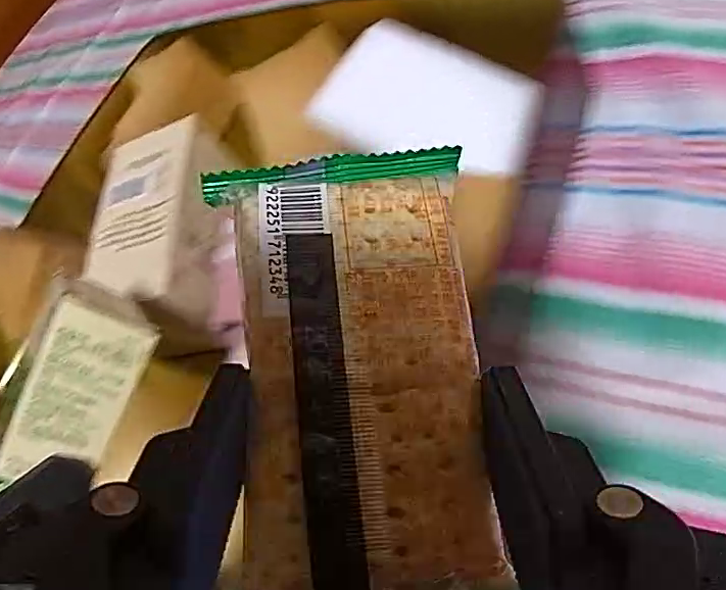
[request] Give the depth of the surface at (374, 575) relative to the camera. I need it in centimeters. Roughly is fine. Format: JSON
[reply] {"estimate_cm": 10}
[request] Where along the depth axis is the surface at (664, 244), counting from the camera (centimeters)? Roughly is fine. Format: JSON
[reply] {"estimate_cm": 20}
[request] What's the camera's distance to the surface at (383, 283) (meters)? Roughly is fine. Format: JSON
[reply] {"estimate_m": 0.13}
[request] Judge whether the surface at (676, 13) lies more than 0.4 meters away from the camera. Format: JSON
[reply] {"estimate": false}
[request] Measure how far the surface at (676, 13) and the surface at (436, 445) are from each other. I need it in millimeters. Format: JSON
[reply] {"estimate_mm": 234}
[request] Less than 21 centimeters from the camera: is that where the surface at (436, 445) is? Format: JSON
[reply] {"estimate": true}
